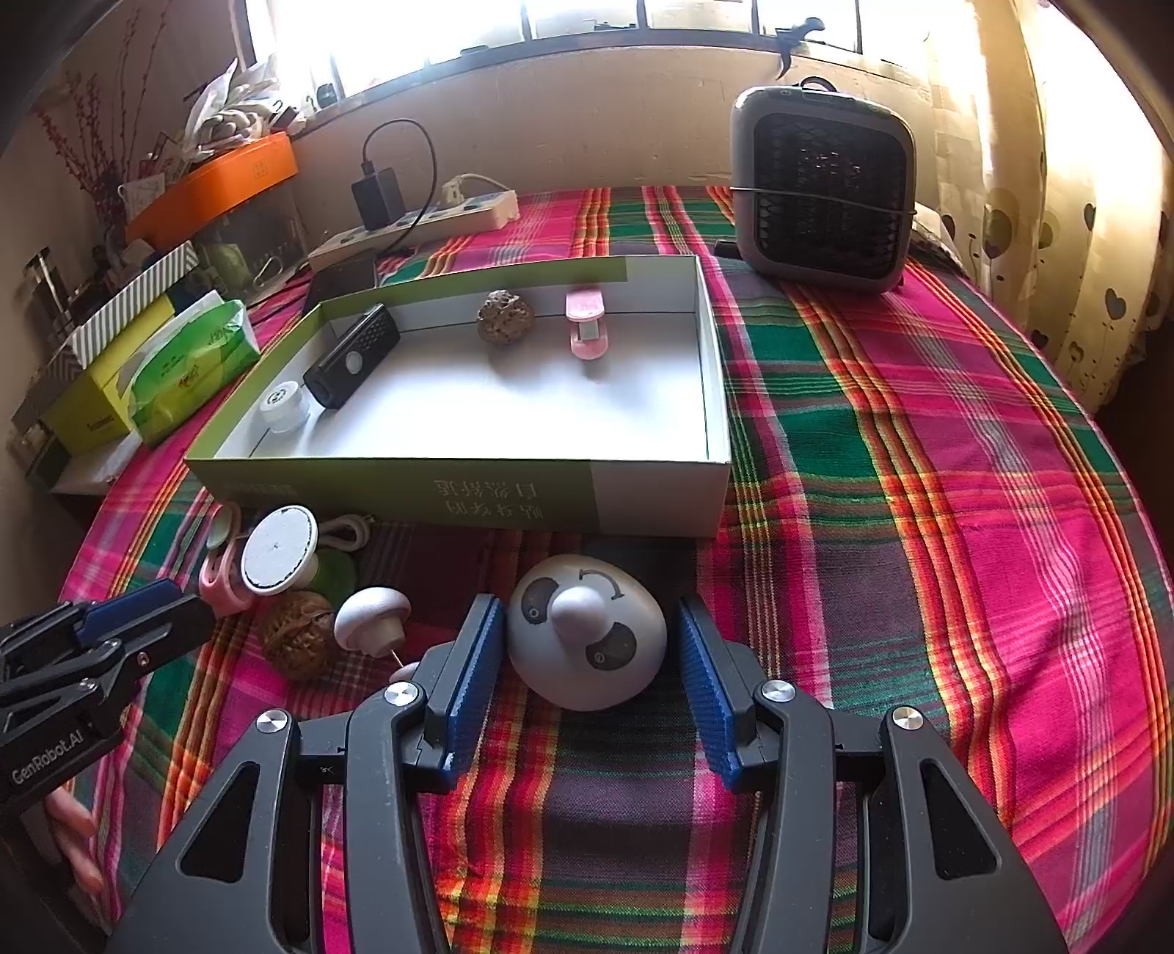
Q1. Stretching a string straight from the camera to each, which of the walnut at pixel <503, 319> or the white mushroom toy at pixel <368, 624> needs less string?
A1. the white mushroom toy

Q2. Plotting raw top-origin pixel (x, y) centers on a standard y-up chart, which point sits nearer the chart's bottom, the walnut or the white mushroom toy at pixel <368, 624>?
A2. the walnut

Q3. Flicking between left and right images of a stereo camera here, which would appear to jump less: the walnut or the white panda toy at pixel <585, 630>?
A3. the walnut

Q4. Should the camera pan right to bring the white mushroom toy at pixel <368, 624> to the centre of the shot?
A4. no

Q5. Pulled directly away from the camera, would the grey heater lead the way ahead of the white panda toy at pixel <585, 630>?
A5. yes

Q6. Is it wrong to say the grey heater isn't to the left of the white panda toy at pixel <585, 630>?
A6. no

